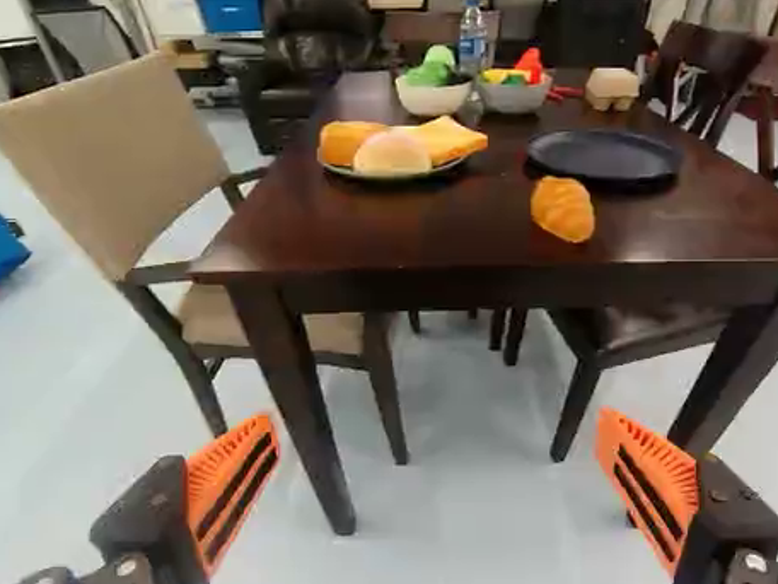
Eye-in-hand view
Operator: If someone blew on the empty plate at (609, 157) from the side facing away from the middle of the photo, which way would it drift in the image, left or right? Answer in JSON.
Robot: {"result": "left"}
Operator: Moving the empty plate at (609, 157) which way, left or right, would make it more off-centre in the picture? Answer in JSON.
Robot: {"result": "right"}
